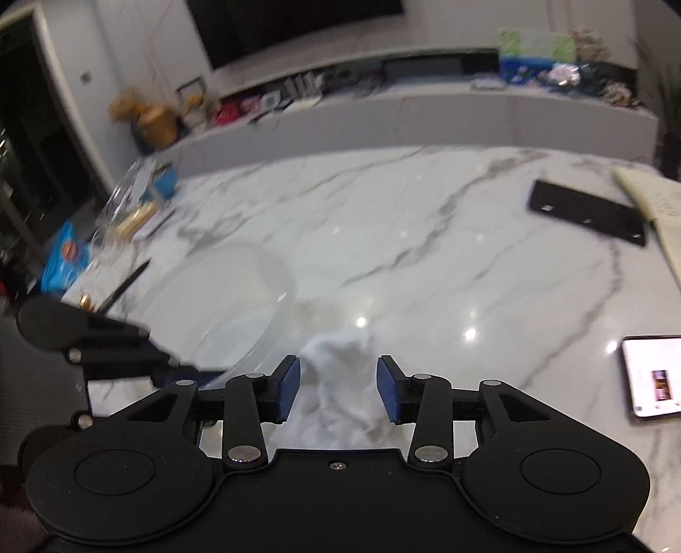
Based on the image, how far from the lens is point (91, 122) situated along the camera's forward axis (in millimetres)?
1765

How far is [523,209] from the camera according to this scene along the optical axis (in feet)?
1.087

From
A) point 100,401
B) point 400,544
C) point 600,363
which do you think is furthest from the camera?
point 100,401

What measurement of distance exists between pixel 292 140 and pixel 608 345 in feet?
5.604

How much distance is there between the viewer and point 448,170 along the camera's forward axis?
436 mm

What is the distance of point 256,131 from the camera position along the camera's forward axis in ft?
5.321

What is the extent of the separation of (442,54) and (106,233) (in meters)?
1.656

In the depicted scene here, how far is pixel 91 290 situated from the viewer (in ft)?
1.615

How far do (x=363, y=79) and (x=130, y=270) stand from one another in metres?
1.575

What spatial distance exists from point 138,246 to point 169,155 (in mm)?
1861

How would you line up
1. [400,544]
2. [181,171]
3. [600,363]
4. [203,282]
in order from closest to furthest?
1. [400,544]
2. [600,363]
3. [203,282]
4. [181,171]

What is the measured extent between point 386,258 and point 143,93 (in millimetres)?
2698

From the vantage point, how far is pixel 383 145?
1.449 m

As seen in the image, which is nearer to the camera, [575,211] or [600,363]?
[600,363]

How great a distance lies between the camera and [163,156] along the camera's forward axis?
2002 millimetres

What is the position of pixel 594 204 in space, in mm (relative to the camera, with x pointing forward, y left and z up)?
(293, -320, 102)

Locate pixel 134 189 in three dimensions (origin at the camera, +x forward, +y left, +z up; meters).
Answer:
(0.558, 0.436, 0.208)

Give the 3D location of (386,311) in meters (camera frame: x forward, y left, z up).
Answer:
(0.282, -0.043, -0.022)

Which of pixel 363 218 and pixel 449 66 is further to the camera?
pixel 449 66

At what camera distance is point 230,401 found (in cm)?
8.0

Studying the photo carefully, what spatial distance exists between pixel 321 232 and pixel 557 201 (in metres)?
0.302

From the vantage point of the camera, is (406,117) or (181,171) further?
(181,171)

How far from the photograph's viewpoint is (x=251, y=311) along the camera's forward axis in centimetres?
32.7
